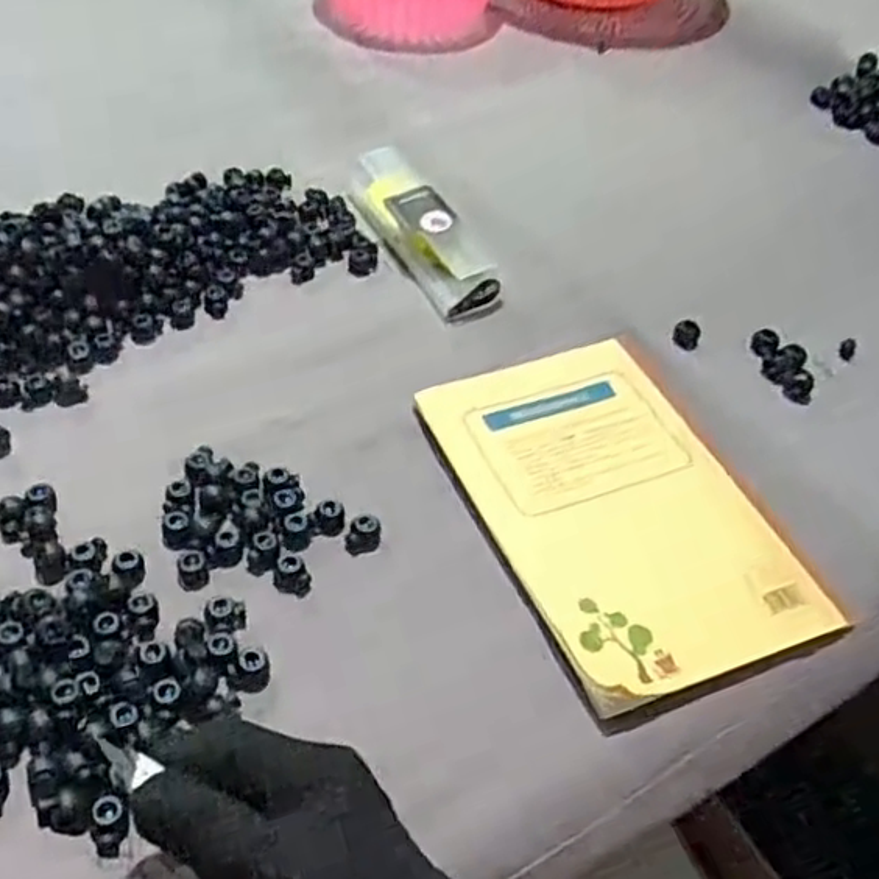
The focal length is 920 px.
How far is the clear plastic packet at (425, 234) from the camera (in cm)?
62.1
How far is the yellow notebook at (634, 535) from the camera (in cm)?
47.7
